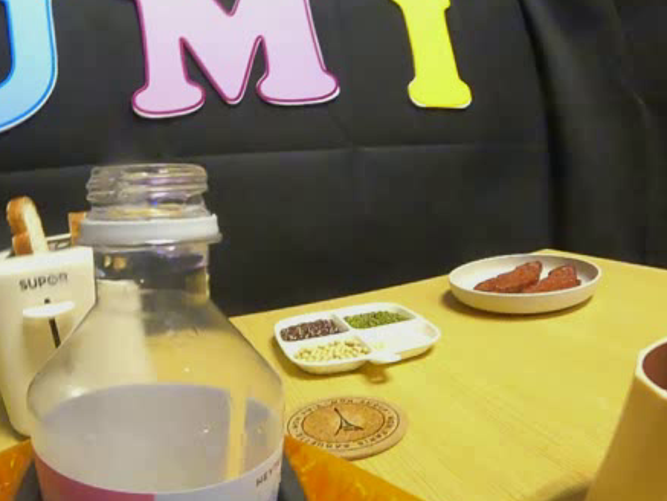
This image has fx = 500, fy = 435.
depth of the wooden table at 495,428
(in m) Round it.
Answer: About 0.34m.
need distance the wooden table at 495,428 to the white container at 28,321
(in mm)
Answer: Around 344mm, point to point.
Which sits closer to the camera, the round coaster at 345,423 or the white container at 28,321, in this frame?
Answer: That's the white container.
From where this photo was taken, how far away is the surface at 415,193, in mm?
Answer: 897mm, roughly.
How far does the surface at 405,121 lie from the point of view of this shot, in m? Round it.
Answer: About 0.88m from the camera.
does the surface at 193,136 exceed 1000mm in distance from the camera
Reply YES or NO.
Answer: NO
